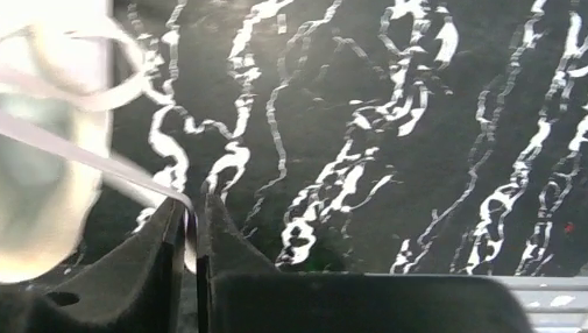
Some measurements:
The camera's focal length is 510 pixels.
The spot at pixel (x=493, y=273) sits 46.7 centimeters from the camera.
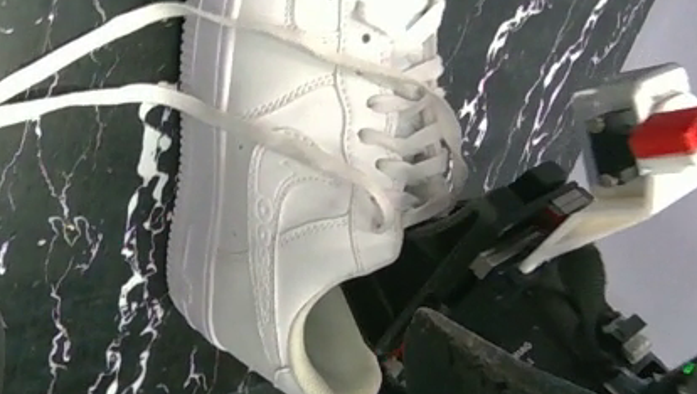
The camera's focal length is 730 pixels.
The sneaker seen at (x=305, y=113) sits 30.5 centimeters from the camera.
